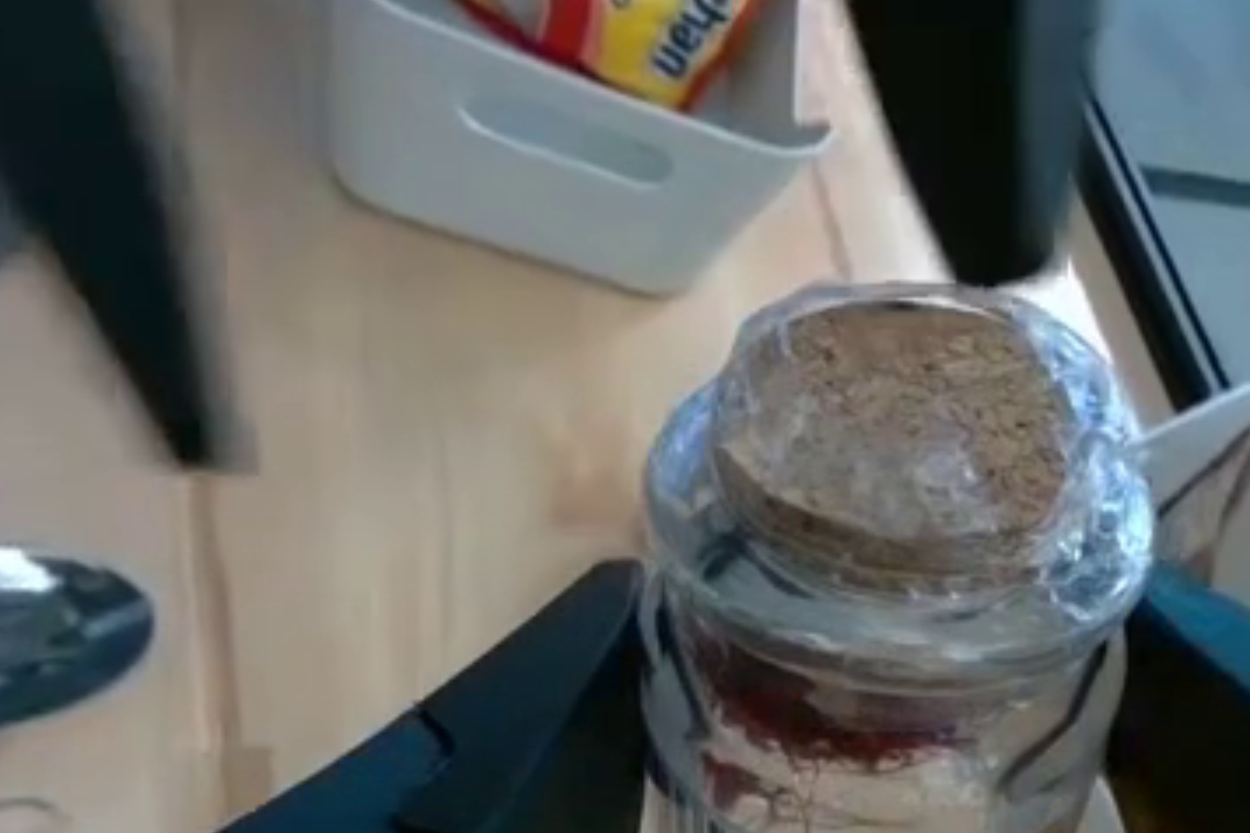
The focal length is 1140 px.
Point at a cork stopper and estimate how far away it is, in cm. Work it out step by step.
Pixel: (894, 446)
Opposite edges: (730, 412), (1071, 474)
Span in the image = √((1071 - 730)² + (474 - 412)²) = 347 px
Actual span ≈ 2.5 cm
Depth = focal length × actual span / span in the image = 1140 × 2.5 / 347 = 8.2 cm
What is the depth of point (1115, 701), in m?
0.09
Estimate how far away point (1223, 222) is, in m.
2.16
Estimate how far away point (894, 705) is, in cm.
7.8
